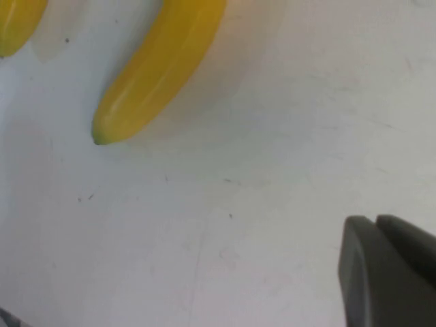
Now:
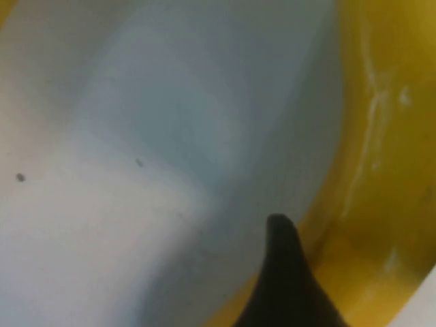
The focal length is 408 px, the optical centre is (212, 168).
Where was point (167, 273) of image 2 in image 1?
[111, 70]
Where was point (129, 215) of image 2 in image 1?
[92, 37]
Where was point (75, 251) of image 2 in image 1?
[67, 63]
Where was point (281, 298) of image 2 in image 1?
on the gripper
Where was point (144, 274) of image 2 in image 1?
[100, 70]
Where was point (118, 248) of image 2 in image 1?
[87, 56]
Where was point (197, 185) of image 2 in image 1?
[122, 13]
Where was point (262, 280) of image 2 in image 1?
on the gripper
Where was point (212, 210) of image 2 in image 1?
[130, 26]
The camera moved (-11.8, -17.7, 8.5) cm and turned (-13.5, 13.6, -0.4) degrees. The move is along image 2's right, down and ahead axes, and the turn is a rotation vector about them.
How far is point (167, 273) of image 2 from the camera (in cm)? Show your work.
In image 1: (111, 70)
Lens distortion: small
Without the rotation = (111, 70) rotated by (13.5, -13.6, 0.4) degrees = (-16, -58)
Shift in y = -58 - 273 = -331 px
Pixels from centre = -58 - 168 = -226 px
Depth = (focal length * move down - pixels from centre * move ahead) / shift = (408 * (-17.7) - (-226) * 8.5) / (-331) = (-7221.6 - (-1921)) / (-331) = -5300.6 / (-331) = 16.0 cm
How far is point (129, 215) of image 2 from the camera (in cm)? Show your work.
In image 1: (92, 37)
Lens distortion: small
Without the rotation = (92, 37) rotated by (13.5, -13.6, 0.4) degrees = (-46, -106)
Shift in y = -106 - 215 = -321 px
Pixels from centre = -106 - 168 = -274 px
Depth = (focal length * move down - pixels from centre * move ahead) / shift = (408 * (-17.7) - (-274) * 8.5) / (-321) = (-7221.6 - (-2329)) / (-321) = -4892.6 / (-321) = 15.2 cm
